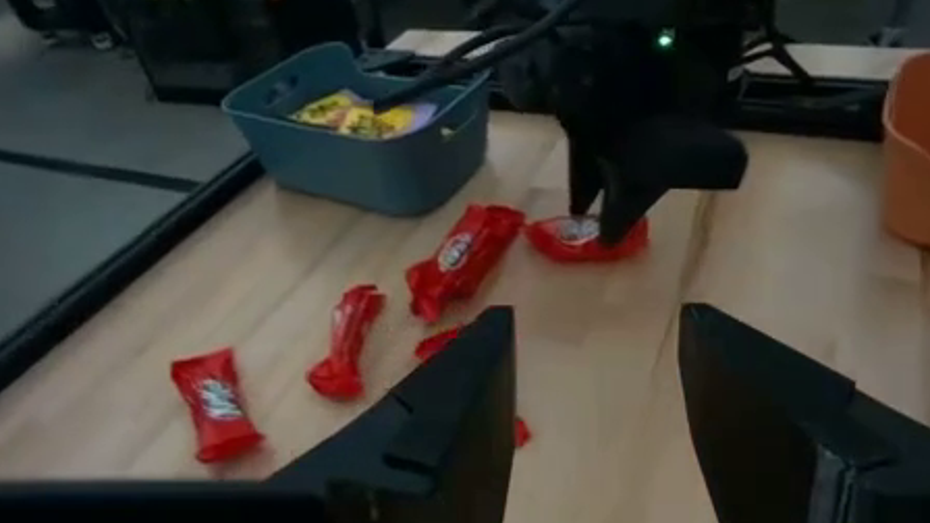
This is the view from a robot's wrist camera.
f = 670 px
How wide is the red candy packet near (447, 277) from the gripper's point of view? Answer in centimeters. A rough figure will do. 3 centimeters
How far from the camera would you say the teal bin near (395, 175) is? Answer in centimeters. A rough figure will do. 49 centimeters
